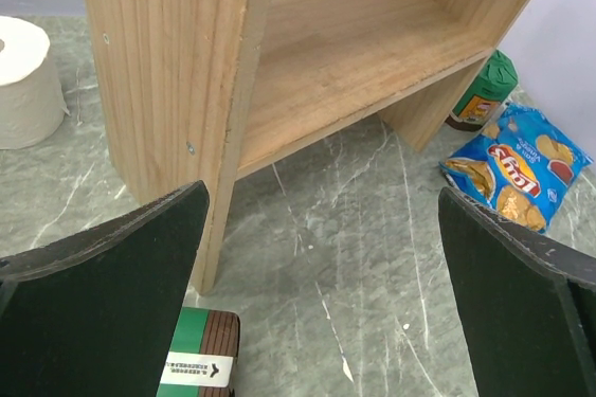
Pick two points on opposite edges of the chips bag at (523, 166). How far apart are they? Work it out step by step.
True size ≈ 17.0 cm
Opposite edges: (478, 136), (564, 193)
Apparent size = sqrt((564 - 478)^2 + (193 - 136)^2) = 103 px
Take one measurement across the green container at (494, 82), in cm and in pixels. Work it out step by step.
True size ≈ 14.2 cm
Opposite edges: (462, 129), (511, 60)
Apparent size = sqrt((511 - 462)^2 + (129 - 60)^2) = 85 px
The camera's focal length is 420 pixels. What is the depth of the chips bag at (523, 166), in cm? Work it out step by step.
Distance from the camera = focal length * true size / apparent size = 420 * 17.0 / 103 = 69.3 cm
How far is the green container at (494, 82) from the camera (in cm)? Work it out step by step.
Distance from the camera = focal length * true size / apparent size = 420 * 14.2 / 85 = 70.2 cm
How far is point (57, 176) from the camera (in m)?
0.462
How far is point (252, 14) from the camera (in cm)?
18.5
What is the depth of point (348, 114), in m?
0.351
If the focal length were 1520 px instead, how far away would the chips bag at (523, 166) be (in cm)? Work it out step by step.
Distance from the camera = focal length * true size / apparent size = 1520 * 17.0 / 103 = 250.9 cm
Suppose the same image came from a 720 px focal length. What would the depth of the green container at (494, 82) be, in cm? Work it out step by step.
Distance from the camera = focal length * true size / apparent size = 720 * 14.2 / 85 = 120.3 cm
